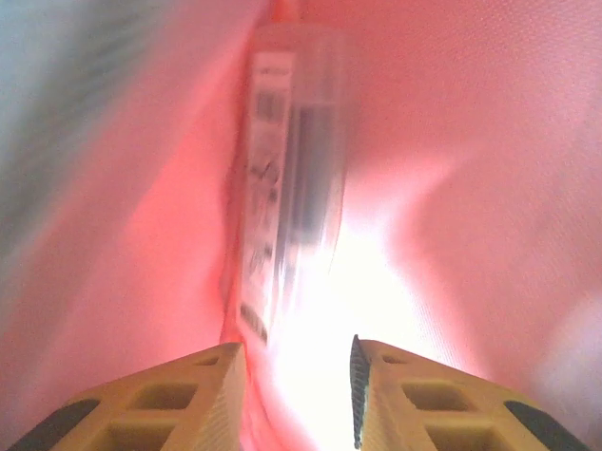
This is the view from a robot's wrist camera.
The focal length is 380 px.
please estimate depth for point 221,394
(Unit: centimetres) Around 6.9 cm.
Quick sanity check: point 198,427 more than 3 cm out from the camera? Yes
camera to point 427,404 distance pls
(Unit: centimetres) 7.3 cm.
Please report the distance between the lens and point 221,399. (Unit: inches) The camera is 2.7 in from point 221,399.
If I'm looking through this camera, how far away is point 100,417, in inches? I'd estimate 2.3 in.
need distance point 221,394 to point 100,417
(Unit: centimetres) Somewhere around 2.0 cm.
